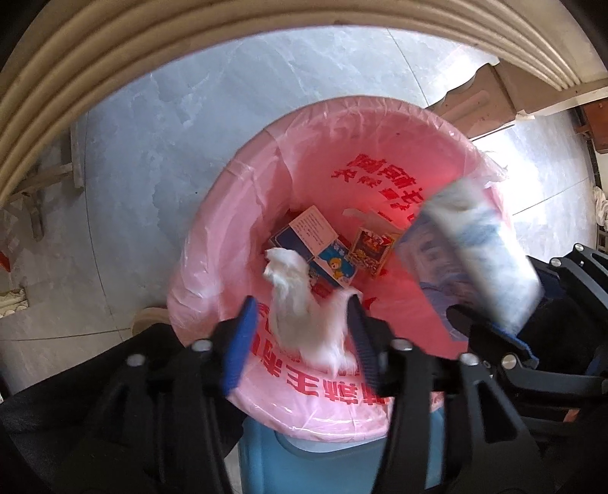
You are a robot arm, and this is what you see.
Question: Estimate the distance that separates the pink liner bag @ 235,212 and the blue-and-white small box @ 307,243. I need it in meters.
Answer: ~0.203 m

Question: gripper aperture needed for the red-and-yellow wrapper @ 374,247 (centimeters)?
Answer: Just about 5.4 cm.

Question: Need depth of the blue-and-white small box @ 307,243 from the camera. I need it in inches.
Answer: 13.0 in or so.

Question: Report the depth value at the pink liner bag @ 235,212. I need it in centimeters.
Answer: About 13.3 cm.

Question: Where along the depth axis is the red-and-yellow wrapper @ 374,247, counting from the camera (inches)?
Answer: 12.8 in.

